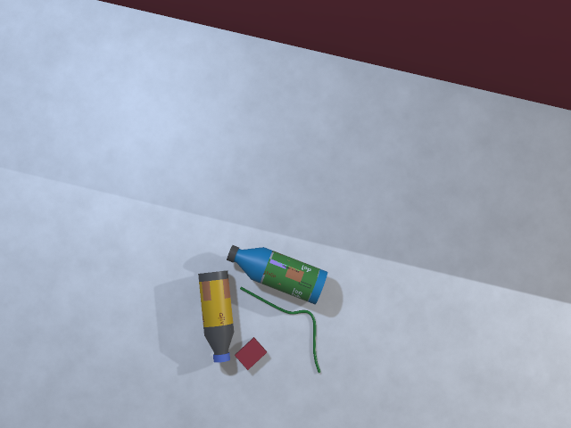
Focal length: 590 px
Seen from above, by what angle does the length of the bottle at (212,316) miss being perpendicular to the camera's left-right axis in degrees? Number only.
6
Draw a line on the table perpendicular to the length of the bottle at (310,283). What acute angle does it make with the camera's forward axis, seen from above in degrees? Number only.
21
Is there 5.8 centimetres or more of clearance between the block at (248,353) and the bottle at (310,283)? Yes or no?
yes
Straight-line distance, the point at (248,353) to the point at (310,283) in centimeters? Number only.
17.6
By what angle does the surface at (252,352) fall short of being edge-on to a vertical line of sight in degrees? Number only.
90
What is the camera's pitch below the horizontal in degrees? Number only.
85
